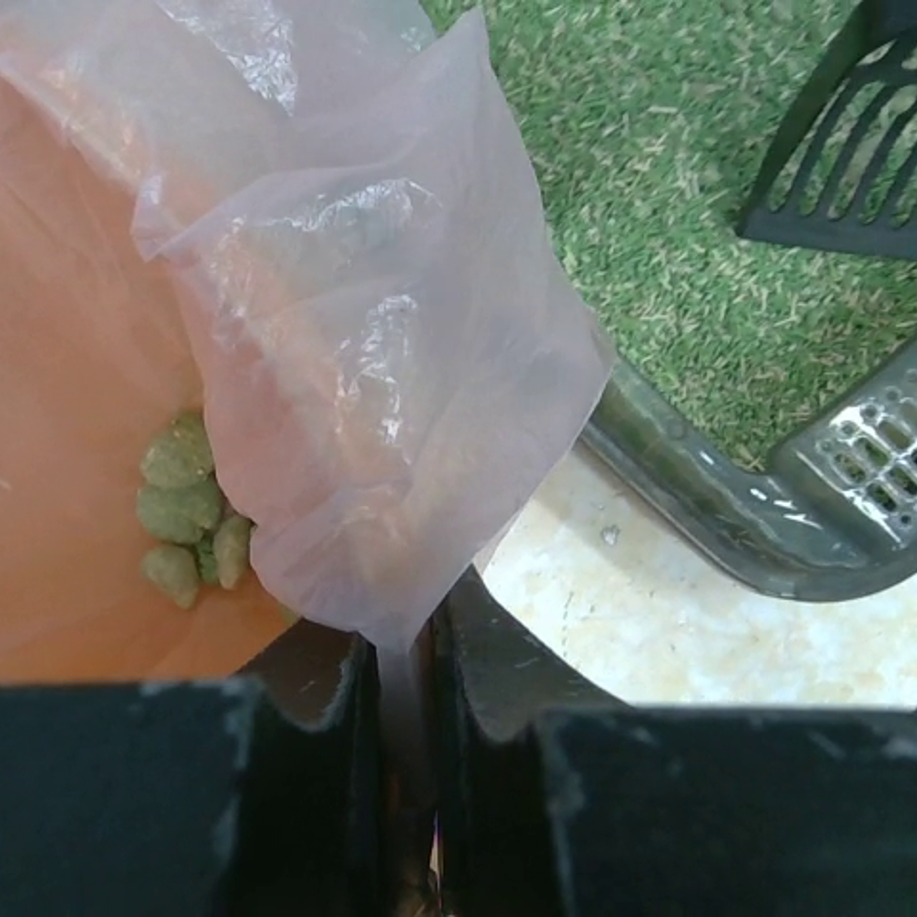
Is the black slotted scoop right of the gripper or left of it?
right
Estimate how far from the lens the black slotted scoop is. Answer in meters. Roughly is fine. Number only.
0.25
